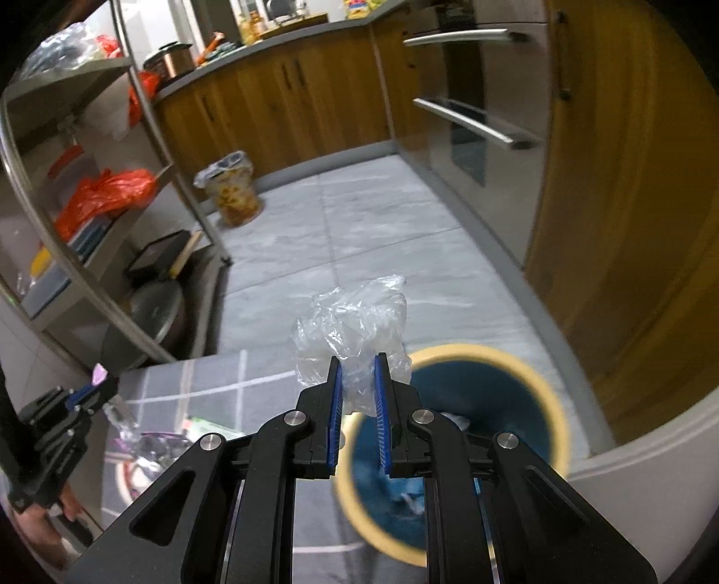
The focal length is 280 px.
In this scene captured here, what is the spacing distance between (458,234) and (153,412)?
94.7 cm

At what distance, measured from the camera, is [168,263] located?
691 mm

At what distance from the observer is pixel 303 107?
1.08 meters

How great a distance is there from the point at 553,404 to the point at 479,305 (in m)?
0.45

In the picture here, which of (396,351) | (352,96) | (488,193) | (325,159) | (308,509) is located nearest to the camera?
(396,351)

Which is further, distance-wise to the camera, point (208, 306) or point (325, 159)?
point (325, 159)

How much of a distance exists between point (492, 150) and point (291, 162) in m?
1.09

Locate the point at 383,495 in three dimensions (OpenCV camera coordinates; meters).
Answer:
(0.036, 0.309, 0.348)

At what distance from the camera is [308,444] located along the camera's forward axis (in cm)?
6.9

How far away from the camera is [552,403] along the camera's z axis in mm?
240

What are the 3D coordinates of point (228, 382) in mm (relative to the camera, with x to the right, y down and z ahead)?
(-207, 135, 386)

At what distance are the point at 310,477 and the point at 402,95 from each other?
48.78 inches

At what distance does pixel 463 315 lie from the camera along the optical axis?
25.79 inches

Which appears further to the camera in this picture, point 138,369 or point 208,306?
point 208,306

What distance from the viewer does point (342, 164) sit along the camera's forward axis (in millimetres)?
1365

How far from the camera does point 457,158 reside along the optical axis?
0.70 meters

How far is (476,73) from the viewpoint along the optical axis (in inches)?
16.34

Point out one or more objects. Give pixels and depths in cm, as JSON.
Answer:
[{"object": "bin", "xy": [517, 404], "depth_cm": 29.9}]
